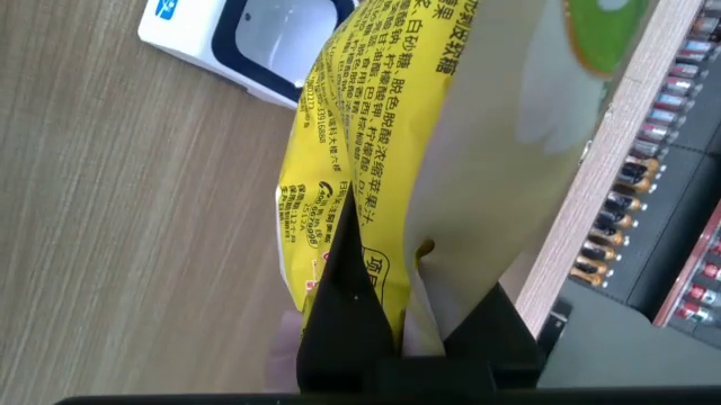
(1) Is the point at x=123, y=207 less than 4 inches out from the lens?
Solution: no
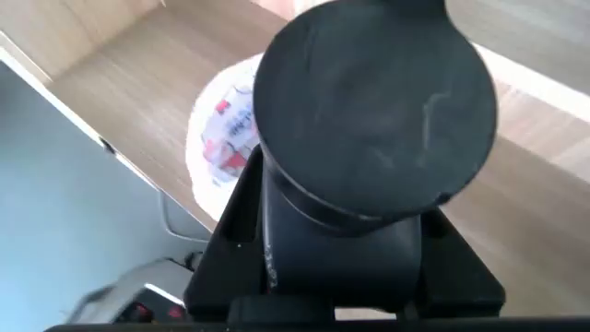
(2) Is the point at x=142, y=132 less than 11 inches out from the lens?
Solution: no
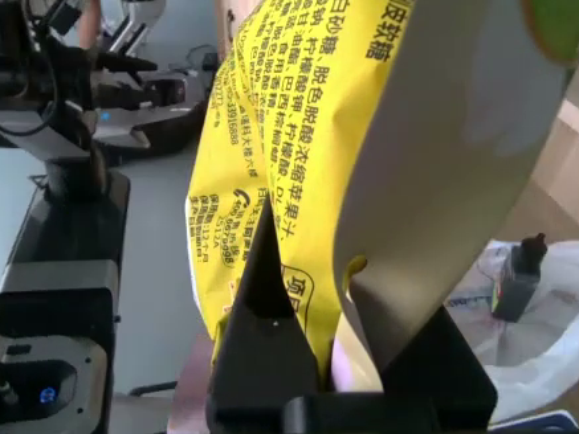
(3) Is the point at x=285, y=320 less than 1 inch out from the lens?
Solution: no
